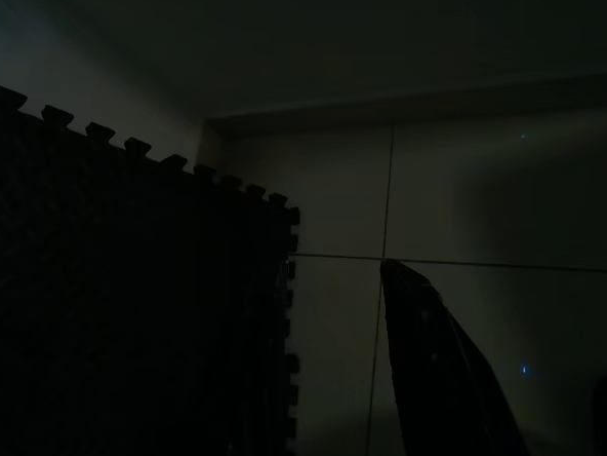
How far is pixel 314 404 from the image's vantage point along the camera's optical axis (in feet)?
2.36

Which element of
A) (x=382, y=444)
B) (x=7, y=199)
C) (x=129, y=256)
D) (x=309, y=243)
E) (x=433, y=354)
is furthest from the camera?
(x=309, y=243)

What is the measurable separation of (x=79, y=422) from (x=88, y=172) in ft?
0.98

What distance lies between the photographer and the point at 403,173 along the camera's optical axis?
2.554 ft

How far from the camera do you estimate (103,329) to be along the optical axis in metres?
0.52

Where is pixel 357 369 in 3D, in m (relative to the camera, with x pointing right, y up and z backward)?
(0.090, -0.237, -0.710)

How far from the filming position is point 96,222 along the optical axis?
52.8 cm

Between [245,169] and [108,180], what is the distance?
36.9 cm

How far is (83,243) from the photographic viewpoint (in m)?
0.51

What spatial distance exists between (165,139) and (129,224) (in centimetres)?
27.5

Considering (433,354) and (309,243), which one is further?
(309,243)

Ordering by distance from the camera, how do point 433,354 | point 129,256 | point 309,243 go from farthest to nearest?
point 309,243 > point 129,256 > point 433,354

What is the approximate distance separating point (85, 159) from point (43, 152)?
4.8 cm

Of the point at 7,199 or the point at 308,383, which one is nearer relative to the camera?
the point at 7,199

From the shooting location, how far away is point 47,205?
0.48 meters

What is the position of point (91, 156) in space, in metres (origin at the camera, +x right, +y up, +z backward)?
(-0.269, 0.091, -0.536)

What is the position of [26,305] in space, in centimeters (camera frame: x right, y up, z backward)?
(-30.1, -8.4, -46.0)

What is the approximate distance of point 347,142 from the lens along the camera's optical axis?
2.720ft

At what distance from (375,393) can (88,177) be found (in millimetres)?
536

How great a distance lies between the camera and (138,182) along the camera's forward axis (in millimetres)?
578

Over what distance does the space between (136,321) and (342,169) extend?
0.46 meters

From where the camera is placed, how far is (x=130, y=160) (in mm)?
573

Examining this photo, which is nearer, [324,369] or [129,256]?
[129,256]
